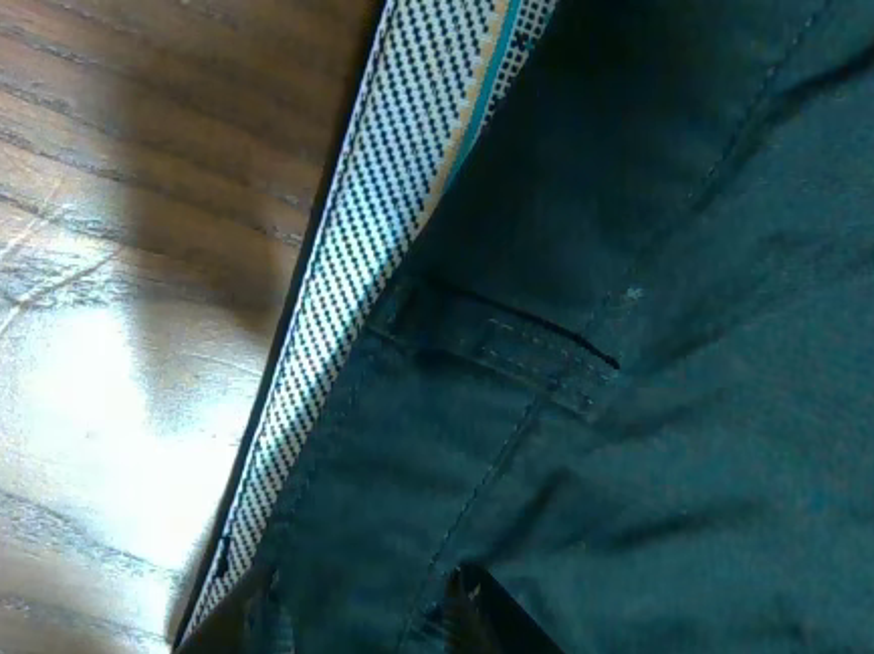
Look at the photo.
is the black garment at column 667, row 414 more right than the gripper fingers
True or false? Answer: True
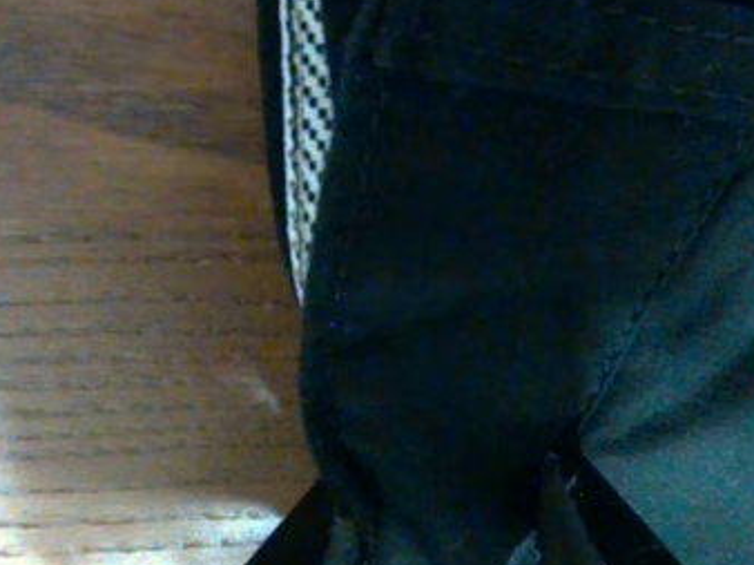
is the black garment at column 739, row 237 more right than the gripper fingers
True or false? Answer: True
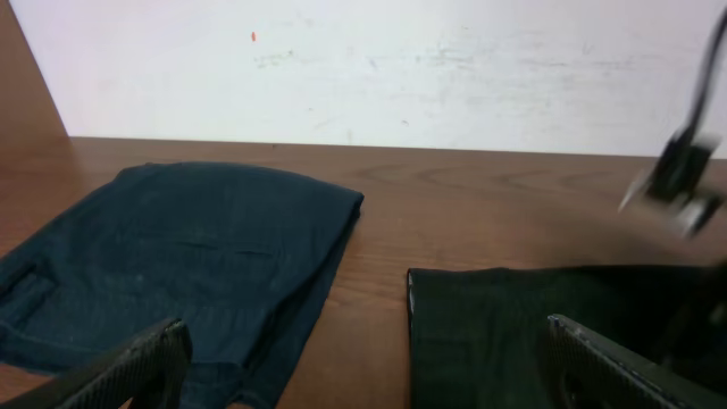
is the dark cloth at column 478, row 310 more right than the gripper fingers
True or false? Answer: True
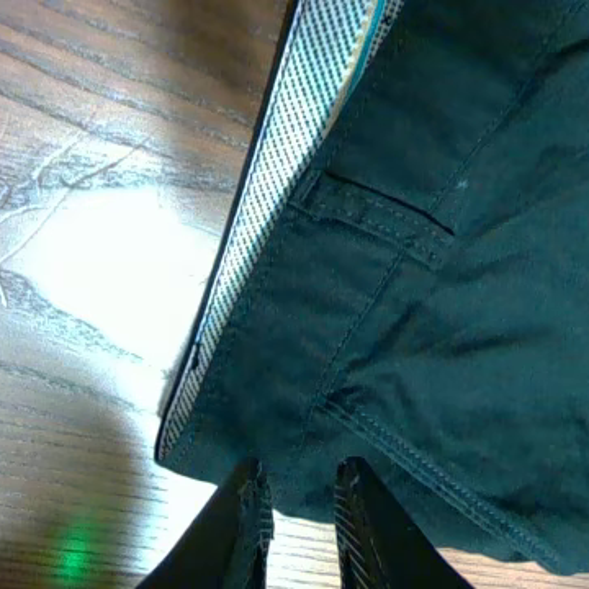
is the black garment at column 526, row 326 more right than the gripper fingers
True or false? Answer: True
